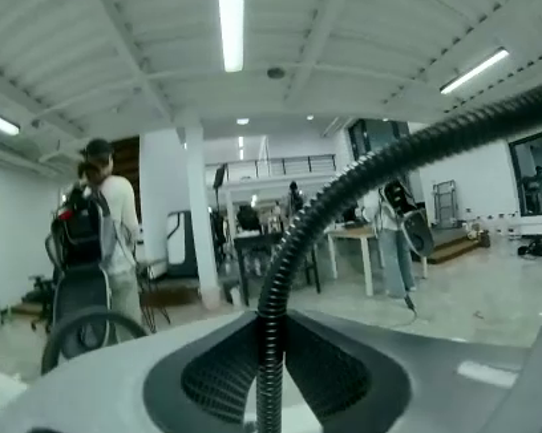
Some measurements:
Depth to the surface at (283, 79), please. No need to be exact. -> 246 centimeters
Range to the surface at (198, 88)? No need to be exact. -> 236 centimeters
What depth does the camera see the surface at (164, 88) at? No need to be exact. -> 219 centimeters
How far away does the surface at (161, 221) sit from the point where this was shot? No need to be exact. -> 295 centimeters
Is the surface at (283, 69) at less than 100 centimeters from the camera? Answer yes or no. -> no
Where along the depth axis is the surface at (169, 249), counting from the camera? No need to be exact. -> 293 centimeters
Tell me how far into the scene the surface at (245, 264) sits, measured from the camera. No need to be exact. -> 280 centimeters
